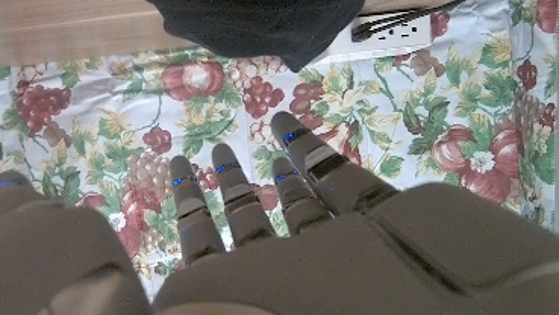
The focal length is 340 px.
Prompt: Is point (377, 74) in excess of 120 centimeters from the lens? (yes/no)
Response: no

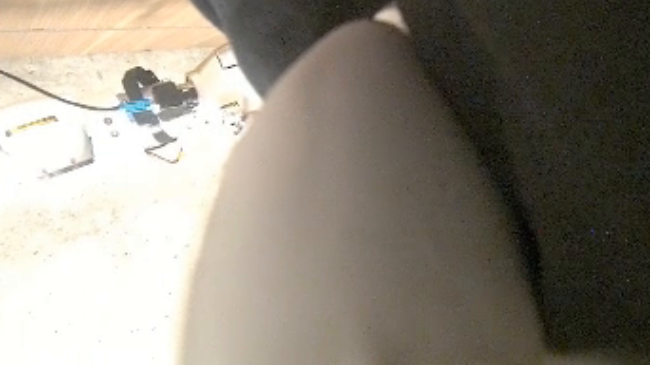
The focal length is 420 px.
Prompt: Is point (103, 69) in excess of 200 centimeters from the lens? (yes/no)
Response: no

